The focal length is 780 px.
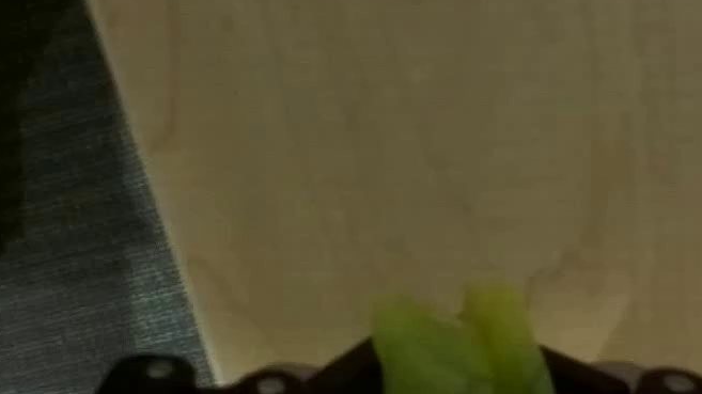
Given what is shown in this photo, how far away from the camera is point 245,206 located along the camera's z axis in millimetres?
202

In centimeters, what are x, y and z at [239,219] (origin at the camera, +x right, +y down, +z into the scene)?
(-2.9, 0.6, 20.3)

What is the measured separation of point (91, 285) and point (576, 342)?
93.8 cm

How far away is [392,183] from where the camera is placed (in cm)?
20.2

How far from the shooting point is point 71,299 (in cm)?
105.3

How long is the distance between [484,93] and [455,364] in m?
0.077

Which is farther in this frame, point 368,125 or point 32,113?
point 32,113

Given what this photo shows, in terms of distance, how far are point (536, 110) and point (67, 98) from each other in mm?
895

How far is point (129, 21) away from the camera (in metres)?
0.189

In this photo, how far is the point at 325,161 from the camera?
0.200 m

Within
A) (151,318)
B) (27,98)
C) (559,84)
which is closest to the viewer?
(559,84)

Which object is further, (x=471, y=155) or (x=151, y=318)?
(x=151, y=318)

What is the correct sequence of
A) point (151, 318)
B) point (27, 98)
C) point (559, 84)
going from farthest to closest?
point (151, 318), point (27, 98), point (559, 84)

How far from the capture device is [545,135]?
0.657ft

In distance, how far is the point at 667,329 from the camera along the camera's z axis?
0.704 feet

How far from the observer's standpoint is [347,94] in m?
0.196

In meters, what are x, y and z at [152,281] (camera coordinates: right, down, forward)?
(-0.274, 0.116, 1.057)

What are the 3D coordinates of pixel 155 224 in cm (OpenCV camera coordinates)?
(-26.4, 3.7, 103.9)

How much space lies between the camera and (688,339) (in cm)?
21.5

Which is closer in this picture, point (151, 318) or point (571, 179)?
point (571, 179)

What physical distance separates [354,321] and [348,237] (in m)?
0.024

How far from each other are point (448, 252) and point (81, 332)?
0.966m

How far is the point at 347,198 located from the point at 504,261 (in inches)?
1.75
